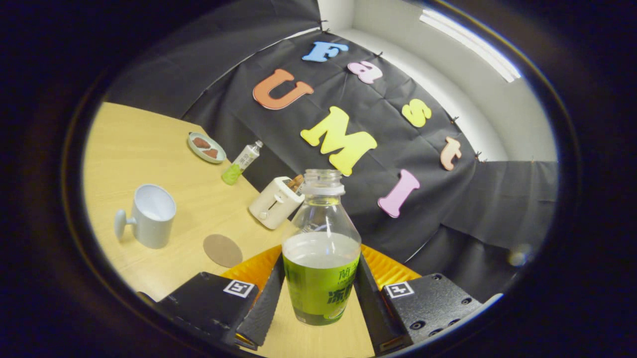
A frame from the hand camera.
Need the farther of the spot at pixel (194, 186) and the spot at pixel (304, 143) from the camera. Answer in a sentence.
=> Of the spot at pixel (194, 186) and the spot at pixel (304, 143), the one sitting further away is the spot at pixel (304, 143).
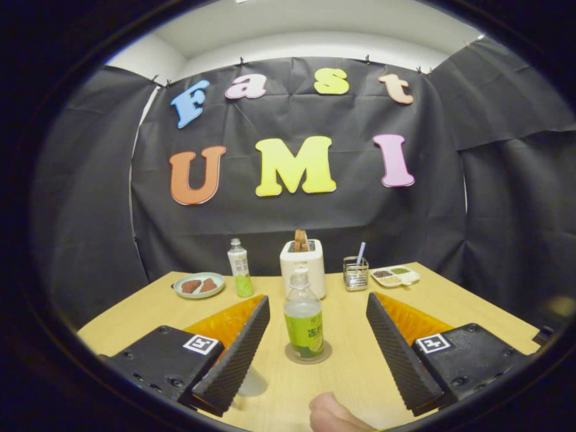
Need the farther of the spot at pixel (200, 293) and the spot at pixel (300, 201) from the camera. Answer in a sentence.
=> Of the spot at pixel (200, 293) and the spot at pixel (300, 201), the one sitting further away is the spot at pixel (300, 201).
